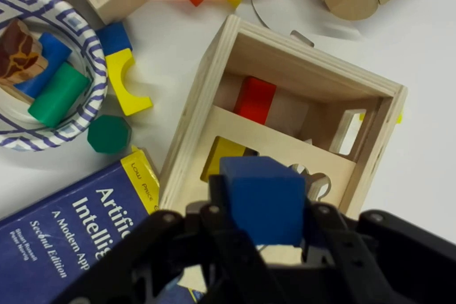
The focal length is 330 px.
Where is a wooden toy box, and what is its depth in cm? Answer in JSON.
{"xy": [197, 111], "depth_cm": 21.2}
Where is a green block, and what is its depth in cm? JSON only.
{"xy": [110, 134], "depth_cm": 30.6}
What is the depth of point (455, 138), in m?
0.387
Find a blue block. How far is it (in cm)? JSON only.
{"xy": [267, 202], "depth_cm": 13.5}
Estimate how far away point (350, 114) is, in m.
0.278
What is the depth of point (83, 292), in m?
0.086
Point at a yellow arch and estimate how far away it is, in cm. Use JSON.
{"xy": [125, 85], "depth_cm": 34.0}
